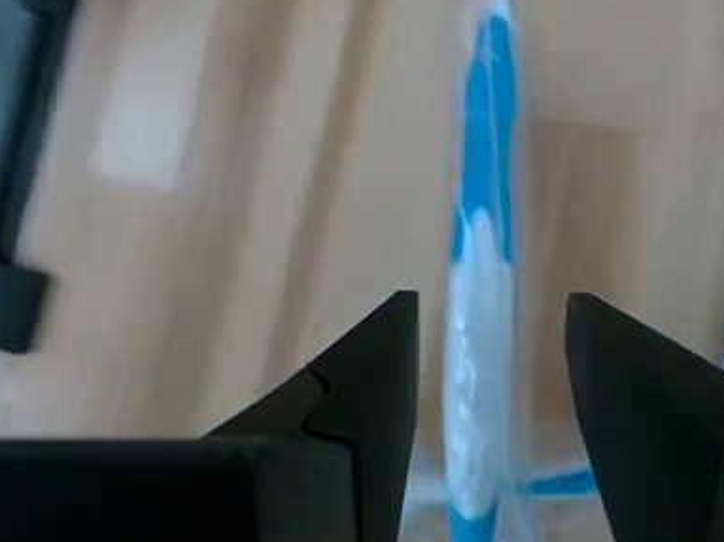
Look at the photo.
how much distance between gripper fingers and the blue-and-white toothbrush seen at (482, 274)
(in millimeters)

27 millimeters

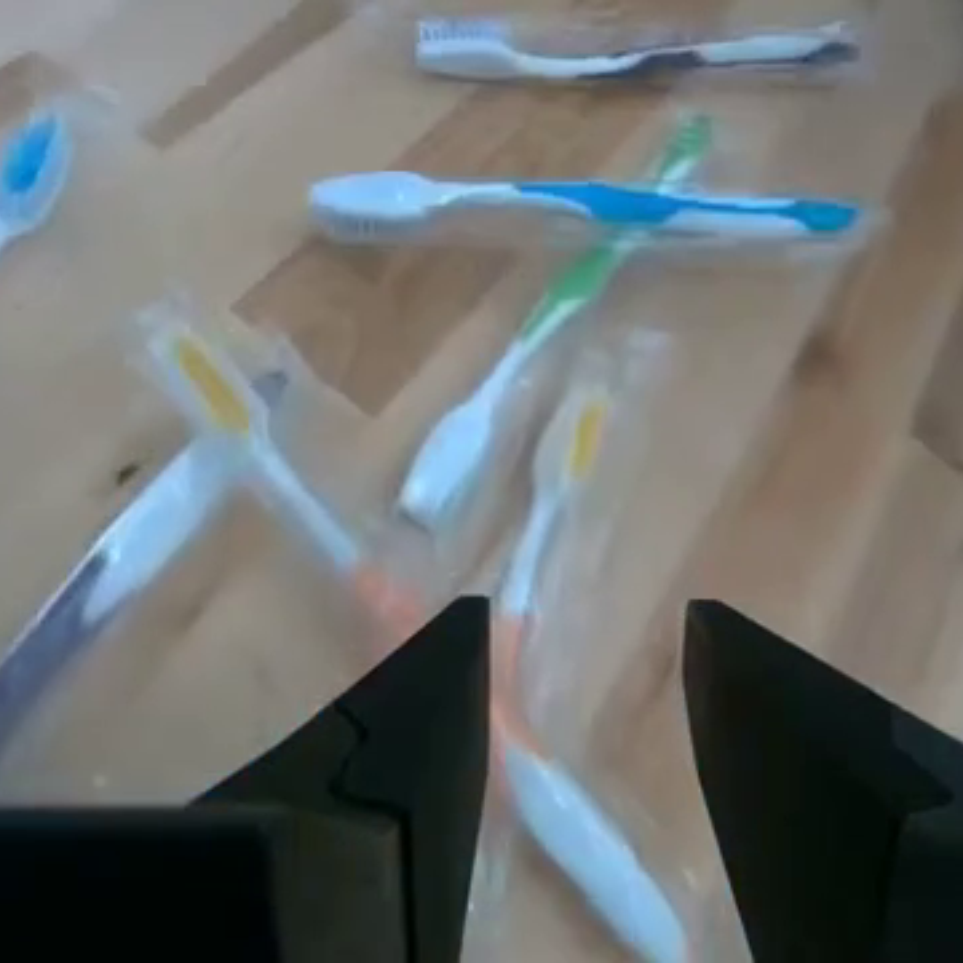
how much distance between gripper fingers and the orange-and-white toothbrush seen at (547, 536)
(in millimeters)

113 millimeters

